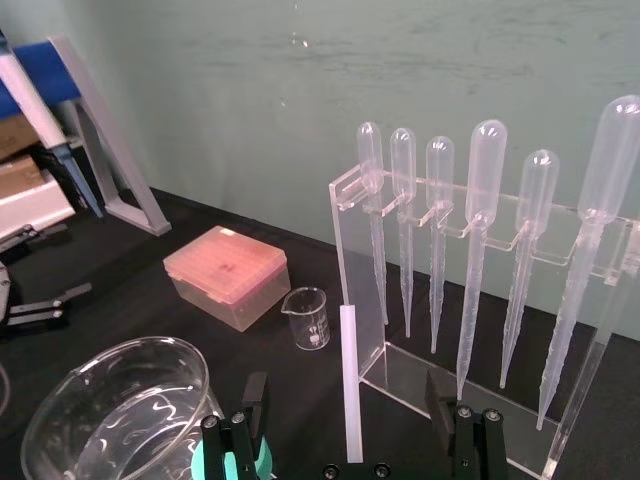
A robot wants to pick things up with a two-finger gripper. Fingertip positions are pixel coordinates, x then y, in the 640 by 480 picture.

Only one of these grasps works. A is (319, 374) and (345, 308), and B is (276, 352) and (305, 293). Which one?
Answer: B

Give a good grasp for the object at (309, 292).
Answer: [[296, 353], [328, 298]]

